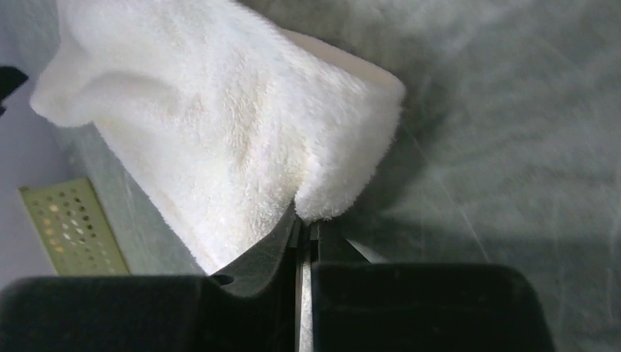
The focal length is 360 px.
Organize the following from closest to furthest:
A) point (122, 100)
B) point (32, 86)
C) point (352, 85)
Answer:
1. point (352, 85)
2. point (122, 100)
3. point (32, 86)

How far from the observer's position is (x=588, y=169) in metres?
0.076

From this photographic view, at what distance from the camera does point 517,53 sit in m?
0.079

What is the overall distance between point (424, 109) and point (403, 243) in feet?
0.159

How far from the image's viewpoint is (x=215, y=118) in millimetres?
161

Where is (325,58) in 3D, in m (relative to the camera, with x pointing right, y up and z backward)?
(0.004, 0.035, -0.108)

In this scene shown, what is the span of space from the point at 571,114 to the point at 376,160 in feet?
0.181

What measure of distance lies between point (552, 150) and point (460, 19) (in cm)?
3.8

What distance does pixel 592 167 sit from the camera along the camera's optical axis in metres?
0.076

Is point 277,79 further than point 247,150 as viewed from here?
No

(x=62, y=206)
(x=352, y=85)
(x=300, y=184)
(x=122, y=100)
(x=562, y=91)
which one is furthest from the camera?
(x=62, y=206)

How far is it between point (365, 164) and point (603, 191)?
62 mm

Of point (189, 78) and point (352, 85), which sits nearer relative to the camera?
point (352, 85)

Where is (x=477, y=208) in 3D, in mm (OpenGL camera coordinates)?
(47, -9, -100)

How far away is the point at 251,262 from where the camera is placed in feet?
0.284

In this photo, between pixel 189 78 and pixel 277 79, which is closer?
pixel 277 79

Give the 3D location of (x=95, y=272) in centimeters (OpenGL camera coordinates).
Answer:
(-33.2, -14.8, -57.3)

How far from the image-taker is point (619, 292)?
80mm

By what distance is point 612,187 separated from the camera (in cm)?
7.4

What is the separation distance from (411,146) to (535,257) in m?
0.044

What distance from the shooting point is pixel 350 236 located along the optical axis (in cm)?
14.5

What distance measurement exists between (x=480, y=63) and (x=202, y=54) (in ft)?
0.371

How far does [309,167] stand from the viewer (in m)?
0.125
